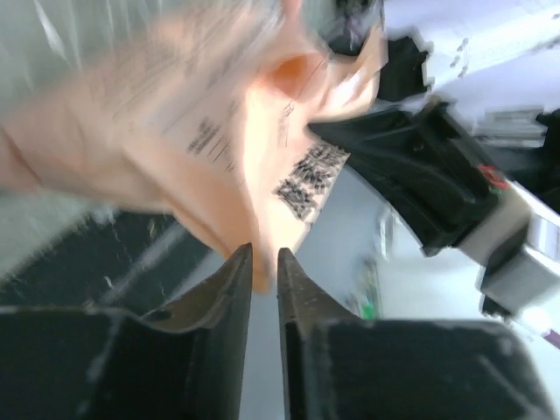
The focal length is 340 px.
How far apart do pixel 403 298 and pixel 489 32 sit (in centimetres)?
103.2

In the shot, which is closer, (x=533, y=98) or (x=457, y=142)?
(x=457, y=142)

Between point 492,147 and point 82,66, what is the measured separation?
0.301 metres

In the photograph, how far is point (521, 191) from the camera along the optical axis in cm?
20.4

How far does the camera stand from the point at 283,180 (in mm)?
196

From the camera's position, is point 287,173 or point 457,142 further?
point 457,142

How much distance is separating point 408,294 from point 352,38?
41.51 inches

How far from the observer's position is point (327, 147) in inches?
9.37

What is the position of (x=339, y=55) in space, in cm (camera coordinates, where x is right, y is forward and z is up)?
(8.4, 47.7, 22.0)

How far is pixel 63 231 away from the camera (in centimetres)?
24.8

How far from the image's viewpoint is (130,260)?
11.65 inches

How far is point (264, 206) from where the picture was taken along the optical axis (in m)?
0.171

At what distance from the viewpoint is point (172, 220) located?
32.8 cm

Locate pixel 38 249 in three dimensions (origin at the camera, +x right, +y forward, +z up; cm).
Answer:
(-16.8, 23.7, -2.6)

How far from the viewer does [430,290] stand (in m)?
1.262

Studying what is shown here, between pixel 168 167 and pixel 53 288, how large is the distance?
15.5 cm

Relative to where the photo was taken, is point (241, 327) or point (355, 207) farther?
point (355, 207)

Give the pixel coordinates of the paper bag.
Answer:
[202, 149]
